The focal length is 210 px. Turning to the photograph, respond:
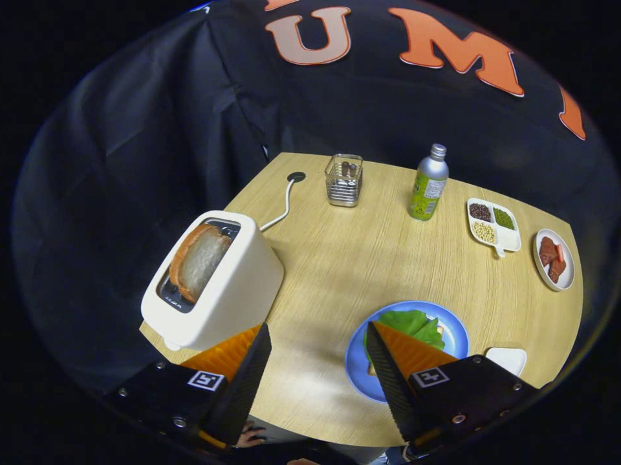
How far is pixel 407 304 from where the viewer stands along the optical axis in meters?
0.31

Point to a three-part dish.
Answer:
(493, 227)

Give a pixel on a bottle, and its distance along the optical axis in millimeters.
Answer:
(429, 184), 361 millimeters

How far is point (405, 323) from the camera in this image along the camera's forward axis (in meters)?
0.29

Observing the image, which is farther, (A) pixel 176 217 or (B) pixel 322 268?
(A) pixel 176 217

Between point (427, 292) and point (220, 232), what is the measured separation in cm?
37.4

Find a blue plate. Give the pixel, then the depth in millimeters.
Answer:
(361,368), 255 millimeters

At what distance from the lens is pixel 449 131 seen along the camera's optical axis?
0.47 meters

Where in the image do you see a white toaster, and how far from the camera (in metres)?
(222, 290), 0.229 metres

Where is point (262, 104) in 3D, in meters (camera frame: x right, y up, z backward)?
(-0.218, 0.652, -0.762)

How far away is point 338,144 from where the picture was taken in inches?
31.46

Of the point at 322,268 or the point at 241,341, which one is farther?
the point at 322,268

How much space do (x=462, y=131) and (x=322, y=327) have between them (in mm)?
701

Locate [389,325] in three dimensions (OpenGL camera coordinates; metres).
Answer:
(0.126, -0.170, -0.293)

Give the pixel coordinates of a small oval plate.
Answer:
(554, 259)

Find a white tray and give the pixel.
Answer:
(508, 358)

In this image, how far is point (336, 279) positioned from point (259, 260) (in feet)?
0.54

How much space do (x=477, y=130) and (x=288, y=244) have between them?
662 mm

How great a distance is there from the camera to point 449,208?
46.6 cm

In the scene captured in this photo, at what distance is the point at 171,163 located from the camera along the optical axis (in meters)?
0.67

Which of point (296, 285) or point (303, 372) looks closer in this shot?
point (303, 372)

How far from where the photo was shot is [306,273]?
16.17 inches

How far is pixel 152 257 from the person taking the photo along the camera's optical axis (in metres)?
0.70
